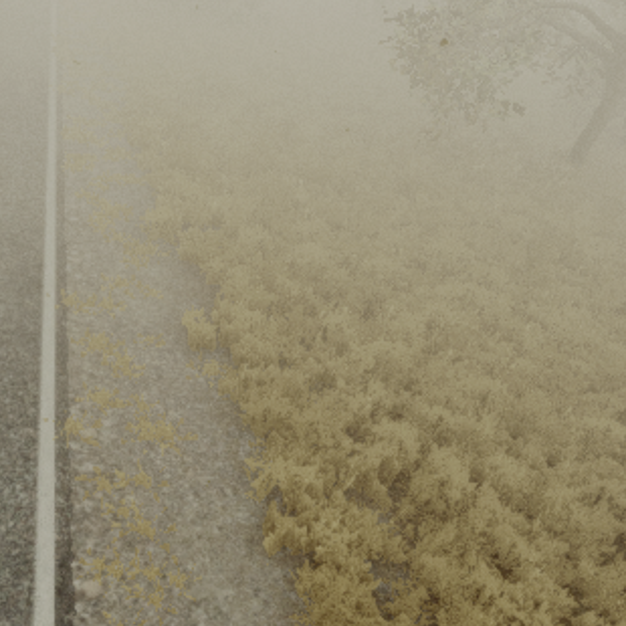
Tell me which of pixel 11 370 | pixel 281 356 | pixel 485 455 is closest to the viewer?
pixel 11 370

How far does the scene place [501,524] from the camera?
7782 mm

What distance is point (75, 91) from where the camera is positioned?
17.3m

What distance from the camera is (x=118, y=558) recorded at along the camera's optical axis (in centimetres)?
595

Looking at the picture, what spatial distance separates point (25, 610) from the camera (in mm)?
5186

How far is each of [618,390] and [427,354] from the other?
300cm

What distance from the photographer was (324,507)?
7093 millimetres

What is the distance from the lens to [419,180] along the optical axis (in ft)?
55.0

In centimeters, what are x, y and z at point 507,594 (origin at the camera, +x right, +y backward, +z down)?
(196, -690, 291)

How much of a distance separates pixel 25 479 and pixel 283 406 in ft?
10.0

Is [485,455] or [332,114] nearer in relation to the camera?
[485,455]

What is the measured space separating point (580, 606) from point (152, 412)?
5.24 m

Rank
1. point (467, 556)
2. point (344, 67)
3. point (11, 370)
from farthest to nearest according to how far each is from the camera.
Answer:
point (344, 67) > point (11, 370) > point (467, 556)

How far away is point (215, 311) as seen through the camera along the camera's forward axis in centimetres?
948

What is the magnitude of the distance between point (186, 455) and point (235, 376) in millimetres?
1624

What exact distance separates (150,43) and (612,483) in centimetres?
1902

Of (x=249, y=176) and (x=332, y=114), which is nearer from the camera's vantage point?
(x=249, y=176)

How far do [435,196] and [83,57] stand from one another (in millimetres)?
12551

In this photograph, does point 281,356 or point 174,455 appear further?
point 281,356

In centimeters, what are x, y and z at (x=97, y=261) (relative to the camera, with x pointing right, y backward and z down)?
(-362, -1040, -85)

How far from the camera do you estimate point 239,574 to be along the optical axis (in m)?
6.25

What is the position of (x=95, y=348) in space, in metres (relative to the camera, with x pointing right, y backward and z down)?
(-2.96, -8.41, 0.48)

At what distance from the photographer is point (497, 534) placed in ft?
23.8
